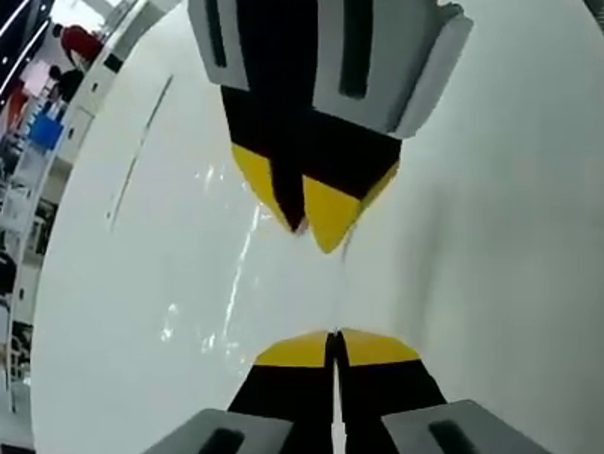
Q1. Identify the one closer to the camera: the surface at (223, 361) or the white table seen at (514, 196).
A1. The white table seen at (514, 196), by the look of it.

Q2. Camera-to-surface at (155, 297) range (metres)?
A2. The camera is 0.294 m from the surface at (155, 297).

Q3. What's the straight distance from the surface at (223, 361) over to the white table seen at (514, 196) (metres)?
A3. They're about 0.219 m apart.

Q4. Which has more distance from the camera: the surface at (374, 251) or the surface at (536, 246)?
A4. The surface at (374, 251) lies farther out.

